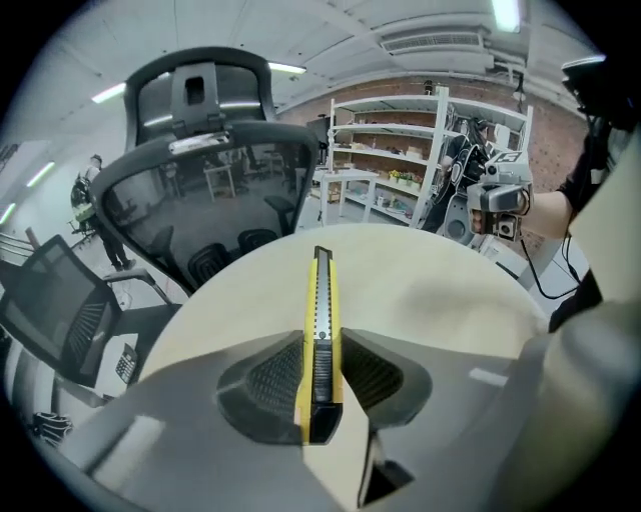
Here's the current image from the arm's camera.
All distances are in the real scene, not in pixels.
I'm wondering how far pixel (x=271, y=268) is from pixel (x=357, y=189). Round it. about 318 centimeters
Has pixel (x=181, y=231) got more than 20 centimeters of space between it and the camera? Answer yes or no. yes
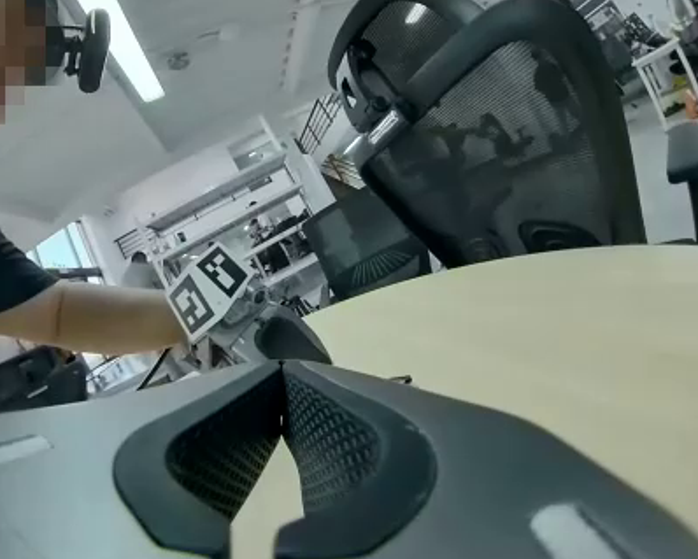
I'm wondering how far pixel (x=160, y=256) is from pixel (x=370, y=198). Round it. about 234 centimeters
Has pixel (x=502, y=253) got more than 34 centimeters of space between it and the camera? Answer yes or no. yes
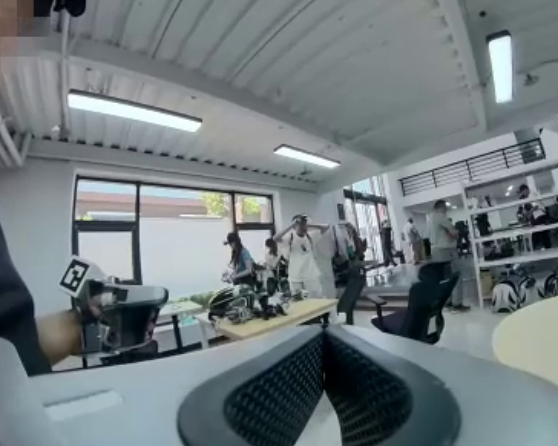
I'm wondering how far pixel (x=299, y=255) is from pixel (x=431, y=127). Round it. about 286 centimeters
Has pixel (x=173, y=193) got more than 280 centimeters of space between it and the camera? Answer yes or no. yes
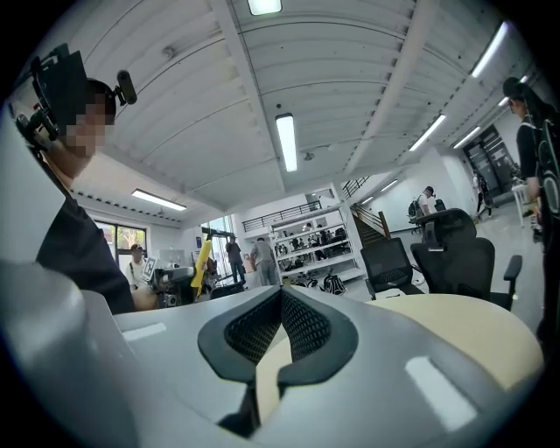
I'm wondering how far pixel (x=360, y=171) is from pixel (x=293, y=156). Round it. about 271 centimeters
Has pixel (x=262, y=99) got more than 300 centimeters of space between it and the camera? Answer yes or no. no
